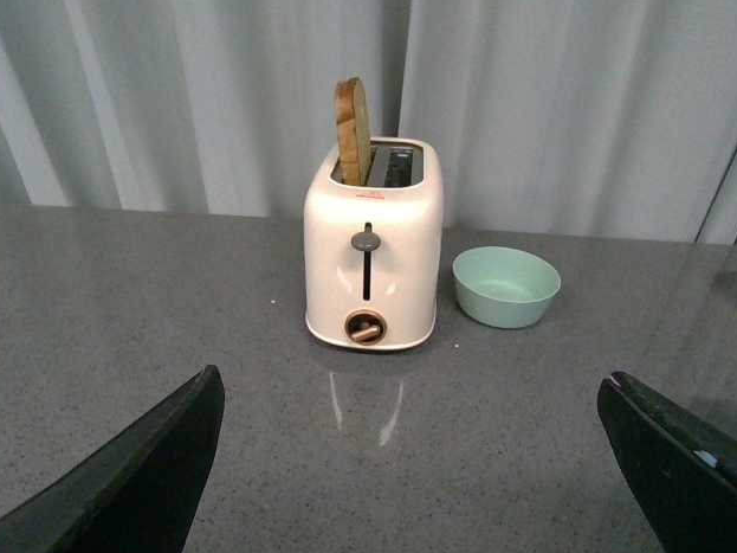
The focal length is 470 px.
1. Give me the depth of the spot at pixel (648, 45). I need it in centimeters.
Approx. 59.4cm
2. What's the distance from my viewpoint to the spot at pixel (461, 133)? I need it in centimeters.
Approx. 67.4cm
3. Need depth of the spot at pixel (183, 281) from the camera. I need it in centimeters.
Approx. 59.0cm
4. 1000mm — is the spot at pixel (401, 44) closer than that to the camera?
Yes
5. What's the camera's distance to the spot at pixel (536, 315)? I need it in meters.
Approx. 0.509m
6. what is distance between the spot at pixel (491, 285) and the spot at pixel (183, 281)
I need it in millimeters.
Approx. 384mm
